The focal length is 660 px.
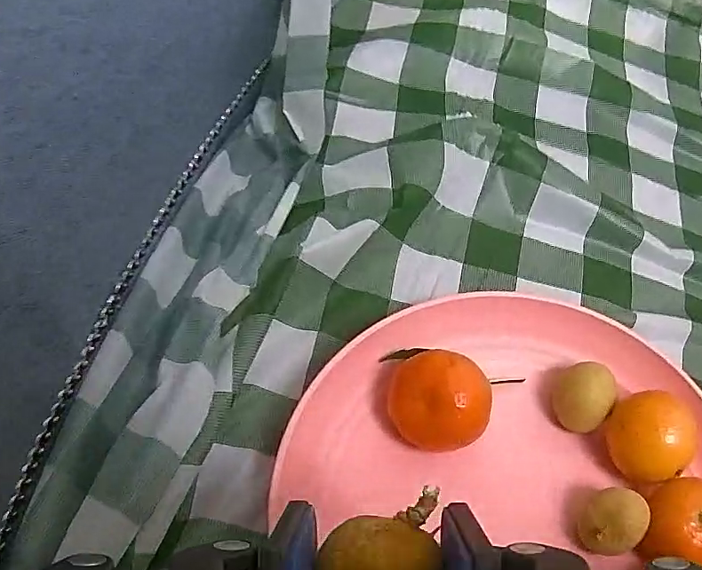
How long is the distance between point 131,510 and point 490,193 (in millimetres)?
233

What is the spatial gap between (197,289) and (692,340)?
24.3 cm

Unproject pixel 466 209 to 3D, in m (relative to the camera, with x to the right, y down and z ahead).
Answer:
(0.057, -0.039, 0.327)

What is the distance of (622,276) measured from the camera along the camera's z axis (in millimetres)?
323

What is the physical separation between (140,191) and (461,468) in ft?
0.548

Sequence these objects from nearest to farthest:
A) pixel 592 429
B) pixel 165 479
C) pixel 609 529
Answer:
1. pixel 165 479
2. pixel 609 529
3. pixel 592 429

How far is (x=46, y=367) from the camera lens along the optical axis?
205 mm

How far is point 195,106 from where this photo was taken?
0.909 feet

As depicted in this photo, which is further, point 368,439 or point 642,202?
point 642,202

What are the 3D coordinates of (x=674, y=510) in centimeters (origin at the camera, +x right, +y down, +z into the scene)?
(12.5, 8.5, 22.1)

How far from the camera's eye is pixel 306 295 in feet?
0.901

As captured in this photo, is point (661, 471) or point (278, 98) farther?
point (278, 98)

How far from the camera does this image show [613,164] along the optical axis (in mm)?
372

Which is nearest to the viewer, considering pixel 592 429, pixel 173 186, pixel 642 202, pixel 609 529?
pixel 609 529

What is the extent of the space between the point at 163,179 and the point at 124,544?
0.490 ft

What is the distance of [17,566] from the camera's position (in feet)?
0.580

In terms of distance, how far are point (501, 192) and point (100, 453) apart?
233 mm

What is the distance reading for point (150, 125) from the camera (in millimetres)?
243

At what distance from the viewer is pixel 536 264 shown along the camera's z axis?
1.054 ft

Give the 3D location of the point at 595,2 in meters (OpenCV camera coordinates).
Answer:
(0.181, -0.219, 0.444)

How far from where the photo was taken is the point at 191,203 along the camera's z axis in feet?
0.971

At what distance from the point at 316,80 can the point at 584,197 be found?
157mm

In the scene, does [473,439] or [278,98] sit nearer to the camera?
[473,439]
